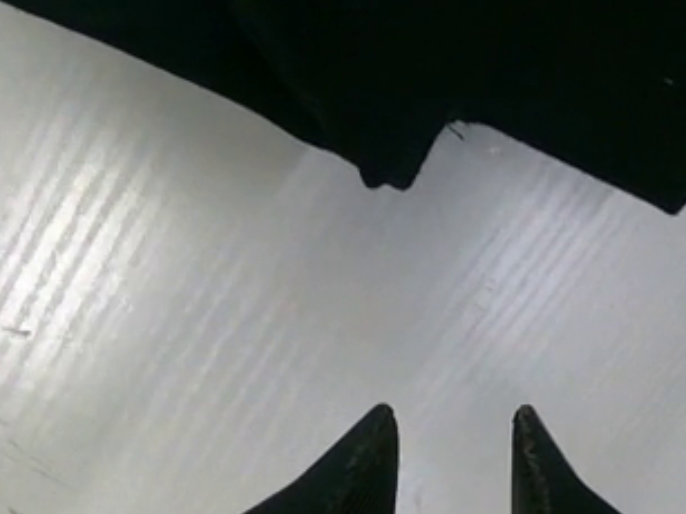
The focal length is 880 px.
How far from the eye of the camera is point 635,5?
0.205 metres

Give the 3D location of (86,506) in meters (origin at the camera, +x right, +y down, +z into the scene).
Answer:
(-0.066, 0.065, 0.237)

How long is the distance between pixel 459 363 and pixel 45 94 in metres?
0.118

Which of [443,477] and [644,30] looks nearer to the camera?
[644,30]

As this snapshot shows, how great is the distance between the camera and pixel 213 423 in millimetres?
234

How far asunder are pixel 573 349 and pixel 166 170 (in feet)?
0.380

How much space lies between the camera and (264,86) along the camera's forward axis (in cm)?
20.4

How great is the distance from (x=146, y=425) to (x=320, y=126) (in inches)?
3.56

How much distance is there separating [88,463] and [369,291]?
0.277ft

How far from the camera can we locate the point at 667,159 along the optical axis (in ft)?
0.706

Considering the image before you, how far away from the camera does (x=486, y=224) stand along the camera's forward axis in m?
0.224

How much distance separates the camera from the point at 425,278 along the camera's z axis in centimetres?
22.7

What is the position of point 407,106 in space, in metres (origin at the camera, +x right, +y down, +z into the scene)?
(0.015, -0.034, 0.201)

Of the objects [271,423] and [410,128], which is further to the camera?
[271,423]

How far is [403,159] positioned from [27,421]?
0.115 m

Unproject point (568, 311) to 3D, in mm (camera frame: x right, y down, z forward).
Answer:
(62, 15, 234)

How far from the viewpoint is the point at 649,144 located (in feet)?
0.701

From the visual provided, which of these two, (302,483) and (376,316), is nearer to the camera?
(302,483)

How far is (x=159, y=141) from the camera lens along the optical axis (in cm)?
21.1

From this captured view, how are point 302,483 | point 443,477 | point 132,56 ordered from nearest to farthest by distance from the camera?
point 302,483, point 132,56, point 443,477

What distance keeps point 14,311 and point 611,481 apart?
0.169 m

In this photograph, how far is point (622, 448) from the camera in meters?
0.250

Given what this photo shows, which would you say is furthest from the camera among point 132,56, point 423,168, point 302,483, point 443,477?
point 443,477
